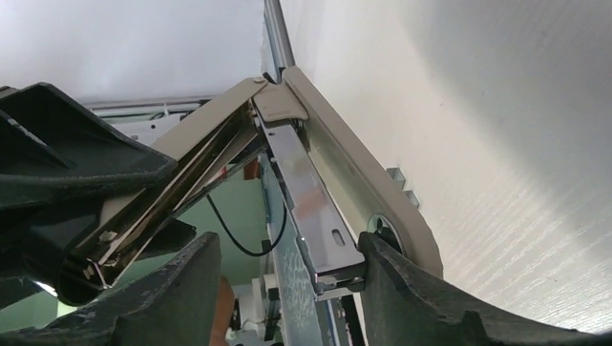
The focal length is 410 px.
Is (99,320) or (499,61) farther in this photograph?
(499,61)

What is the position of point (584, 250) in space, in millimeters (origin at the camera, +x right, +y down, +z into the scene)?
(89, 25, 132)

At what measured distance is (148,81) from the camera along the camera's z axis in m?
0.872

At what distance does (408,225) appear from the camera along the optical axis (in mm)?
125

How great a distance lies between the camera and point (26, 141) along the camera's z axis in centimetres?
15.6

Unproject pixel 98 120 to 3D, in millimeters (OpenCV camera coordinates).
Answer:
(-85, -21, 166)

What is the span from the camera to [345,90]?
357 millimetres

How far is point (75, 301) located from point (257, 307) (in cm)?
107.7

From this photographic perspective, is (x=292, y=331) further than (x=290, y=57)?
Yes

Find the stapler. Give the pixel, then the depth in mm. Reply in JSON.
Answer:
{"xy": [315, 210], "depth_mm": 142}

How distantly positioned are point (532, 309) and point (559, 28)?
101 mm

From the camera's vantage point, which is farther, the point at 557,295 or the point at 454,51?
the point at 454,51

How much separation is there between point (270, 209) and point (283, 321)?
0.253 meters

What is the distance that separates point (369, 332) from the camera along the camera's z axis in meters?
0.123

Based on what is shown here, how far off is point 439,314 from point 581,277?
0.283 ft

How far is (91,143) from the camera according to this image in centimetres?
16.2

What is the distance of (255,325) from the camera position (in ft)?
3.665

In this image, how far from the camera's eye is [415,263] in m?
0.119
